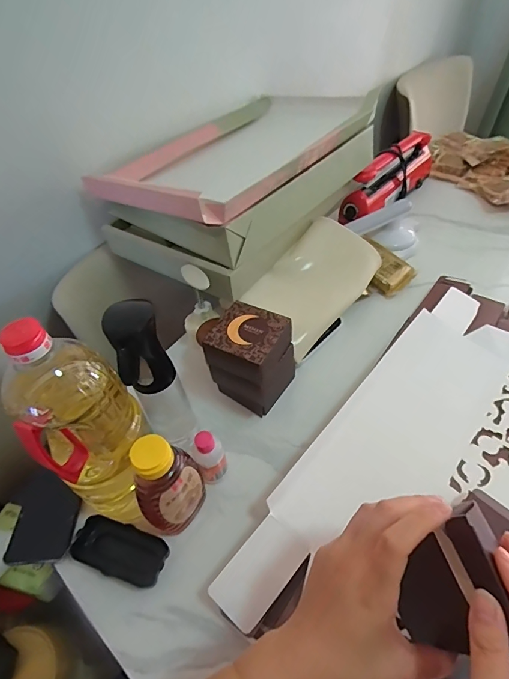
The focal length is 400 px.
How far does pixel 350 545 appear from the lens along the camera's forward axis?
0.964 ft

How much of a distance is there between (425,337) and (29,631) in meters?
0.678

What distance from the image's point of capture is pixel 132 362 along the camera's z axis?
40.1cm

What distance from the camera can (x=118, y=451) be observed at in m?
0.429

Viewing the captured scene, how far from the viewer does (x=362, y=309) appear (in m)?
0.699

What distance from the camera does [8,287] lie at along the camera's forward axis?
0.644m

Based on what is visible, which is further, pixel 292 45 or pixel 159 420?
pixel 292 45

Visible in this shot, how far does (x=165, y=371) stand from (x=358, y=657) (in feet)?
0.998

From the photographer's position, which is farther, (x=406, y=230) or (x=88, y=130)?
(x=406, y=230)

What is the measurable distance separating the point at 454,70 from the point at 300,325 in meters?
1.309

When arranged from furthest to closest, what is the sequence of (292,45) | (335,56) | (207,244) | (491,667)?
1. (335,56)
2. (292,45)
3. (207,244)
4. (491,667)

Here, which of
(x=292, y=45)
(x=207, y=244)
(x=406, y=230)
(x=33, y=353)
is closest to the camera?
(x=33, y=353)

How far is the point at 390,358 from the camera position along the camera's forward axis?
22.10 inches

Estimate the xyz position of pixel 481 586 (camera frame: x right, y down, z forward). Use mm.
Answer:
(139, 151, 242)

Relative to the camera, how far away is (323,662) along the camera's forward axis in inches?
10.14

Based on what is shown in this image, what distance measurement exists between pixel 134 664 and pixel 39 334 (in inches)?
13.64

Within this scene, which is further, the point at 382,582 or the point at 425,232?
the point at 425,232

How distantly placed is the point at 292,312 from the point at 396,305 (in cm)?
20.6

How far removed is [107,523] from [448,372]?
49.7cm

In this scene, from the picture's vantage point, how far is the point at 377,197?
0.846 meters

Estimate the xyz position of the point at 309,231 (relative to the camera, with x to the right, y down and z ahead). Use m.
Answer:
(0.097, -0.191, 0.702)

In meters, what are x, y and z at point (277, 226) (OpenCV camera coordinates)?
(0.037, -0.181, 0.632)

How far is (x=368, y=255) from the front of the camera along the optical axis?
669 mm
